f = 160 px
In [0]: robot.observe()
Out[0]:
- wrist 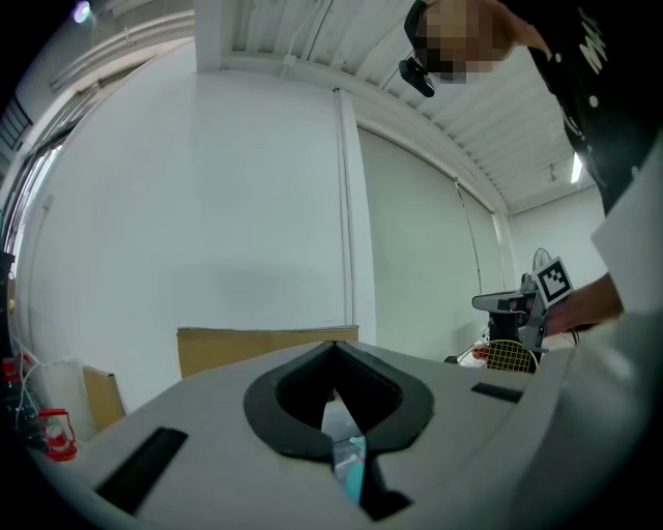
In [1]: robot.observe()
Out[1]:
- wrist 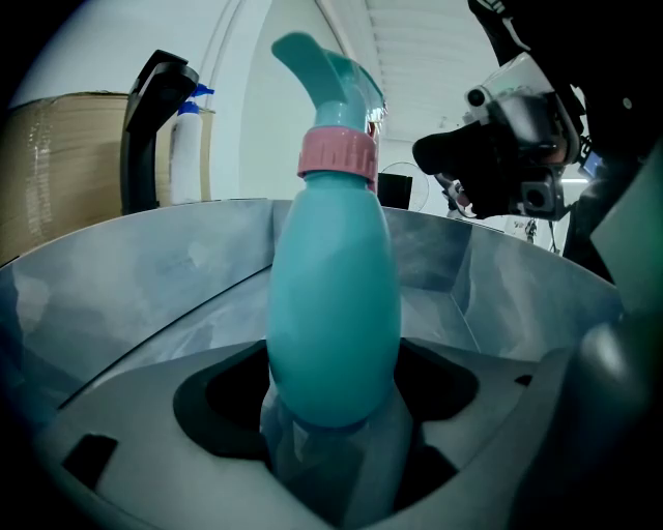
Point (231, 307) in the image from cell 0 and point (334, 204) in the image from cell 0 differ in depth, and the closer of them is point (231, 307) in the image from cell 0.
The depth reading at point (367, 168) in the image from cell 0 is 103 centimeters.
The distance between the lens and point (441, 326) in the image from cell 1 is 17 centimeters.
